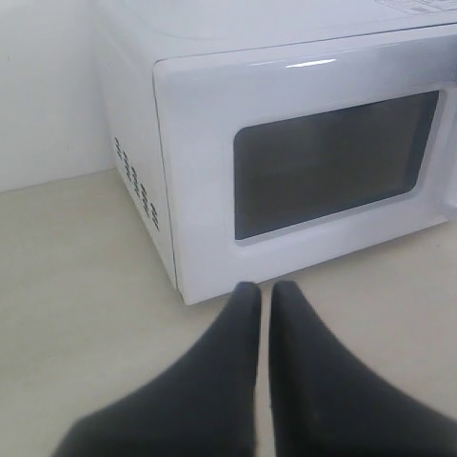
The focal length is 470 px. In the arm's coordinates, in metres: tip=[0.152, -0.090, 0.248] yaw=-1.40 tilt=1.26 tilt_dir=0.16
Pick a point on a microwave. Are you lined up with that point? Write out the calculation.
Microwave: at (208, 143)
Spot straight below the gripper: below the picture
Gap right in the picture ≈ -0.048 m
Gap up in the picture ≈ 0.234 m
Picture right, in the arm's axes = (cos(yaw), sin(yaw)) = (cos(-1.40), sin(-1.40)) = (0.170, -0.985)
Picture up, in the arm's axes = (-sin(yaw), cos(yaw)) = (0.985, 0.170)
Move = gap right · picture right + gap up · picture up = -0.048 · (0.170, -0.985) + 0.234 · (0.985, 0.170) = (0.222, 0.087) m
New position = tip + move = (0.152, -0.090) + (0.222, 0.087) = (0.374, -0.003) m
Distance to move = √(0.222² + 0.087²) = 0.238 m
Lined up (within 0.02 m)? 0.238 ≥ 0.02, so no
